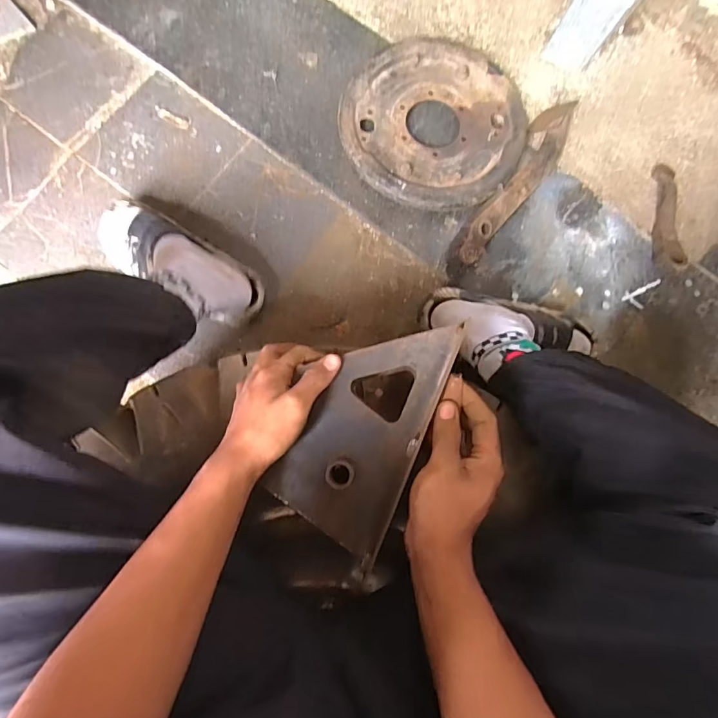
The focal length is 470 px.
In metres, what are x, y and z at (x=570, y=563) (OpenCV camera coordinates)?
(0.179, 0.173, 0.395)

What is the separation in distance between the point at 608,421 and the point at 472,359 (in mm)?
182

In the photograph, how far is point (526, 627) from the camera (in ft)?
1.26

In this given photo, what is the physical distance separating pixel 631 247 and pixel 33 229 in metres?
0.93

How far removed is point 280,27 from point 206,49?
124 millimetres

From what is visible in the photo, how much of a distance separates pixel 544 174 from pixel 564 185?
4.1 centimetres

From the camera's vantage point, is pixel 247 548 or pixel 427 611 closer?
pixel 427 611

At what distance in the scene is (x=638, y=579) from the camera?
36.4 centimetres

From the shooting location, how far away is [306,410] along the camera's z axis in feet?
1.31

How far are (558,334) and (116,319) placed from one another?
21.68 inches

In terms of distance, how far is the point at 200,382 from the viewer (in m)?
0.51

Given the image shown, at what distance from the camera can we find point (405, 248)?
735 mm

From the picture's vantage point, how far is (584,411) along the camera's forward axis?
45.3 centimetres

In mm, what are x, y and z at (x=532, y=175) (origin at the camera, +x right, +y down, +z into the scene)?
(269, -285, 728)

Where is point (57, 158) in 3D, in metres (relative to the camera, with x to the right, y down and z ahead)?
(-0.453, -0.302, 0.704)

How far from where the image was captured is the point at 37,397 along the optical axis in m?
0.37

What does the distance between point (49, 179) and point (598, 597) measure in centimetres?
86.3

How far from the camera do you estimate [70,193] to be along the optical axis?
700 millimetres

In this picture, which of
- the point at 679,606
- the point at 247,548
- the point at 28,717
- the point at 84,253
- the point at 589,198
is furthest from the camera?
the point at 589,198

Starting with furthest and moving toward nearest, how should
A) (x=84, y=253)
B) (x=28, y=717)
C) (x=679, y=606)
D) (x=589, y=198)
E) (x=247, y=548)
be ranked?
(x=589, y=198) → (x=84, y=253) → (x=247, y=548) → (x=679, y=606) → (x=28, y=717)

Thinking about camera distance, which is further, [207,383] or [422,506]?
[207,383]

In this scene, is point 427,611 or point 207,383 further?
point 207,383

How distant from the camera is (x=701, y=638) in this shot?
1.098 feet
